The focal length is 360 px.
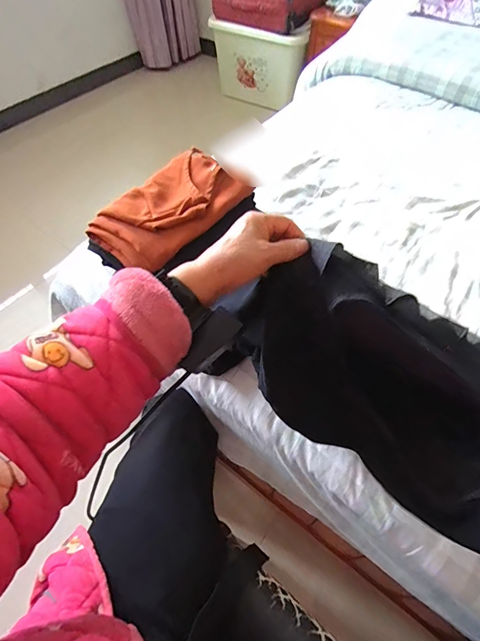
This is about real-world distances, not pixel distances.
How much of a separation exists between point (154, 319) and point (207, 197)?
1.251 ft

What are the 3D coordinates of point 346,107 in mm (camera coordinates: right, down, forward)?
(331, -659, 1118)

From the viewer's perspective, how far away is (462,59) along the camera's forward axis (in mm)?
1132

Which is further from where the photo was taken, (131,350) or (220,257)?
(220,257)

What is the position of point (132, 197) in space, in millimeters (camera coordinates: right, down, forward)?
(-182, -209, 613)

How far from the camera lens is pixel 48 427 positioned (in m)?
0.26

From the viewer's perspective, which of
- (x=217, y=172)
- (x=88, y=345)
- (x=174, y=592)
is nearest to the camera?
(x=88, y=345)

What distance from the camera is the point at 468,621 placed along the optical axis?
504 millimetres

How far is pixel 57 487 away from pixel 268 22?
250.9 centimetres

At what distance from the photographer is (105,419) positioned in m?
0.29

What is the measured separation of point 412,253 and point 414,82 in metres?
0.79

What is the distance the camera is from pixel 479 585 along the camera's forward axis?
431 millimetres

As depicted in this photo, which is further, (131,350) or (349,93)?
(349,93)

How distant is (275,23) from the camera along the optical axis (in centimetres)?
200.8

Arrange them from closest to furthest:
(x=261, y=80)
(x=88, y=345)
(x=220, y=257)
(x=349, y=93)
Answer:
1. (x=88, y=345)
2. (x=220, y=257)
3. (x=349, y=93)
4. (x=261, y=80)

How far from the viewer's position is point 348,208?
2.648ft

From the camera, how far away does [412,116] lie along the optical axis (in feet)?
3.60

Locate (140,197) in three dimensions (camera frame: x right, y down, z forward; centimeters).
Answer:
(-16.8, -20.8, 60.9)

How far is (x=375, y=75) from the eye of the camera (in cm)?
120.1

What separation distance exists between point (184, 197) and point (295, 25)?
2.01 metres

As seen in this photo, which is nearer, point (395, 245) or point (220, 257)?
point (220, 257)

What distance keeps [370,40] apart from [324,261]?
1.39 m

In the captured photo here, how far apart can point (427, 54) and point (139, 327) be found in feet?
4.58
